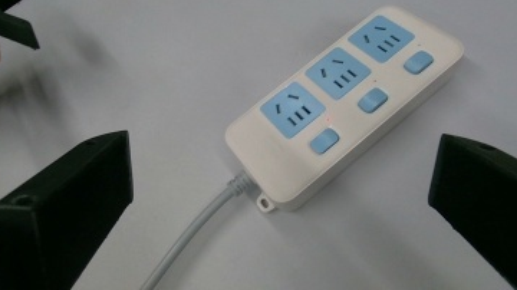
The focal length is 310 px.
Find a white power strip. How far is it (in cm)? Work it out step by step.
Location: (300, 135)
Edge pixels: (251, 177), (430, 25)
Size in pixels = √((430 - 251)² + (177 - 25)²) = 235 px
Physical size ≈ 16.6 cm
Distance = focal length × physical size / size in pixels = 310 × 16.6 / 235 = 21.9 cm
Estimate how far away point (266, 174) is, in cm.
20.0
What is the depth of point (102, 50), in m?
0.349
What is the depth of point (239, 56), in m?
0.291
